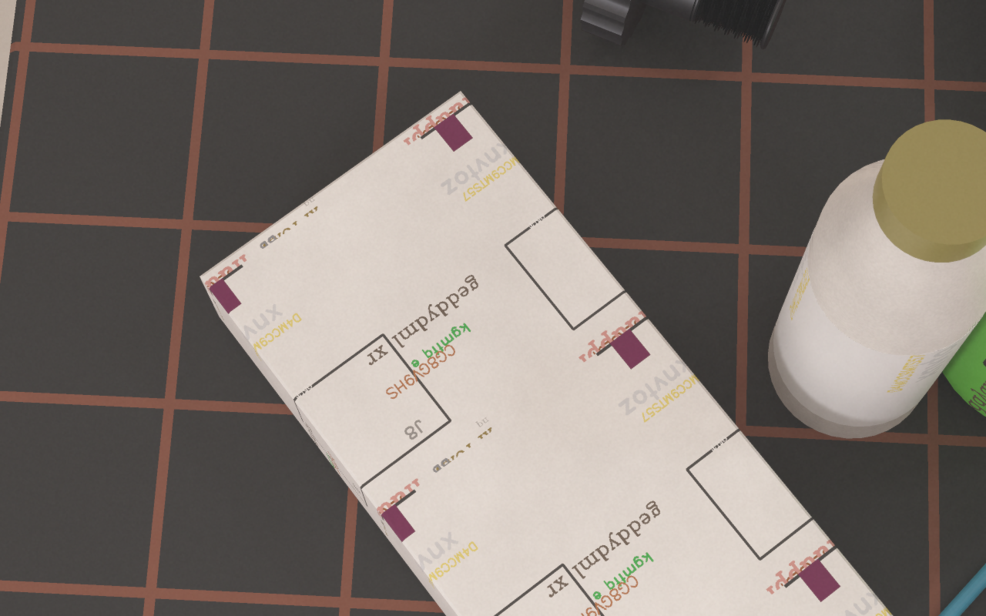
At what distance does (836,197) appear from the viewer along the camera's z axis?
510 millimetres

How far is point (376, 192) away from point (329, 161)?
0.05 meters

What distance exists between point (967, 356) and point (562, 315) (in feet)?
0.37

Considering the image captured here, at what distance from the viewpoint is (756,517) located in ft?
1.83

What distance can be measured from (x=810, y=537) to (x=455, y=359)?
10.7 centimetres

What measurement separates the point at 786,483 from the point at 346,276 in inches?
5.55

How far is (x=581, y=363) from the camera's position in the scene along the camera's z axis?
0.57 meters

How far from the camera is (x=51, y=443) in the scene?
1.995ft

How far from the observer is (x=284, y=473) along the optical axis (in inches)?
23.80

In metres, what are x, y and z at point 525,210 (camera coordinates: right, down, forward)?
(0.009, -0.027, 0.584)

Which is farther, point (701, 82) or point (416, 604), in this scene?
point (701, 82)

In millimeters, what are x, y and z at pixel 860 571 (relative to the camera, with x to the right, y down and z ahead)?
(105, 75, 594)

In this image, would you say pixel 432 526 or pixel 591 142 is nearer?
pixel 432 526

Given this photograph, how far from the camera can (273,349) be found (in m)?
0.57

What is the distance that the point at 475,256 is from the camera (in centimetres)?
58.0

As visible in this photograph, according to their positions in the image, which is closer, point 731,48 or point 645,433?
point 645,433

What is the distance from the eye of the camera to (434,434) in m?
0.57

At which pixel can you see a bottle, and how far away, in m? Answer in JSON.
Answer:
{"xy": [886, 285], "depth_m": 0.492}
